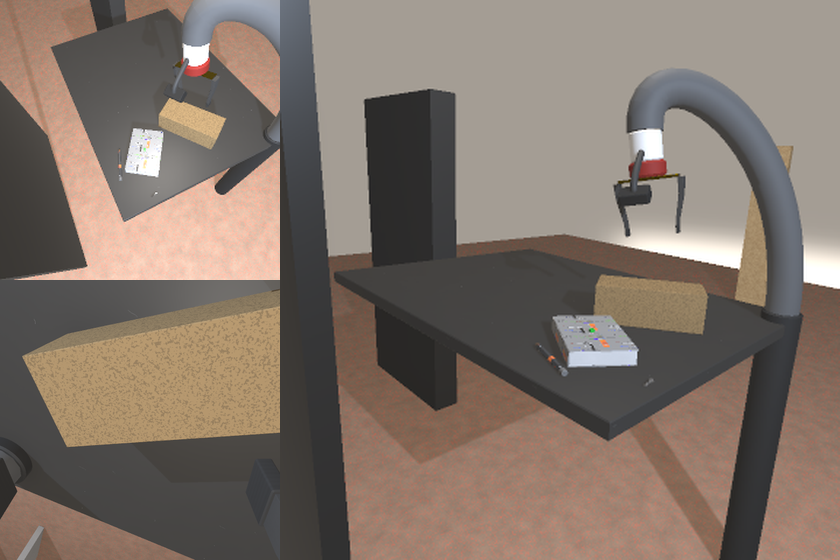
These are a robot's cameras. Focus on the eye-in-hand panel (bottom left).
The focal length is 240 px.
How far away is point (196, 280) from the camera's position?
22.4cm

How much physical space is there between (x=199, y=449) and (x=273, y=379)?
0.169 meters

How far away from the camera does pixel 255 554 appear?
1.384 ft

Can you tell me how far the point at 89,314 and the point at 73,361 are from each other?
8.9 cm

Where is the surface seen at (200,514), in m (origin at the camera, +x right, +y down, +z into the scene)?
(0.100, 0.156, 0.397)

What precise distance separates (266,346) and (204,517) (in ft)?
1.048

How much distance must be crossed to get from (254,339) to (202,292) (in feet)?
0.311

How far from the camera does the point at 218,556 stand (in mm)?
449

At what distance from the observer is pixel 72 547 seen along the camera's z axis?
2.060 metres

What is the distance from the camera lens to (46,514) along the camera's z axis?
1.872 meters

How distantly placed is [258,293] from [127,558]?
84.57 inches

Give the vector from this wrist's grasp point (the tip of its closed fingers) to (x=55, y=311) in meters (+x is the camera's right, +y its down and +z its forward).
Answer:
(-0.089, -0.142, 0.171)

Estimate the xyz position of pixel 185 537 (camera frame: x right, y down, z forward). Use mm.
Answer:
(83, 215, 440)

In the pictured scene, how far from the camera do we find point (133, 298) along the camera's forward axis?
245mm

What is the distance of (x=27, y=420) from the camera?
371mm

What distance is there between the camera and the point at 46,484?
0.445 meters

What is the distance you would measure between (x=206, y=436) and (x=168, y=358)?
0.078 m

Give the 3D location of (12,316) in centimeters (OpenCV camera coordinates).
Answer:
(-14.6, -11.9, 28.7)

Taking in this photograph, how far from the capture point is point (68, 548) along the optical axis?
2088 mm
